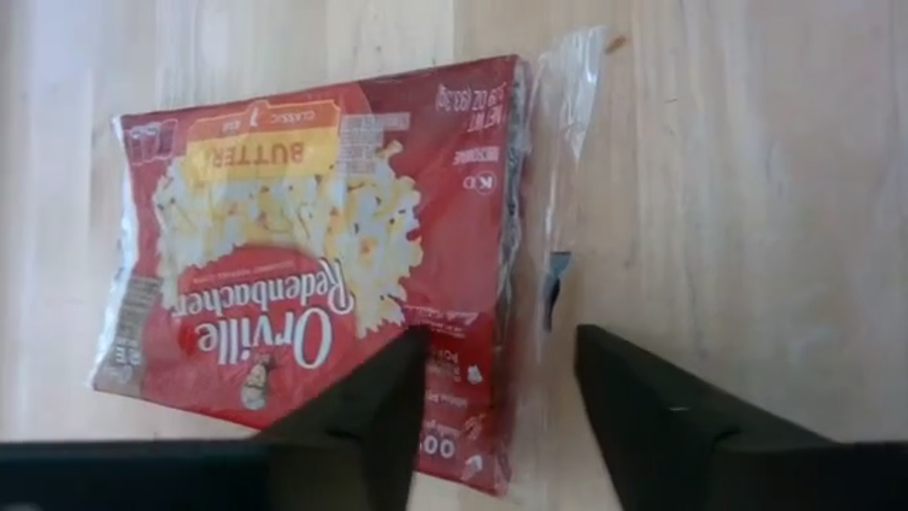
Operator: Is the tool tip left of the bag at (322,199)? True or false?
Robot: False.
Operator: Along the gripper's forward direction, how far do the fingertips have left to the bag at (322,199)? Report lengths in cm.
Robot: 1.6 cm.
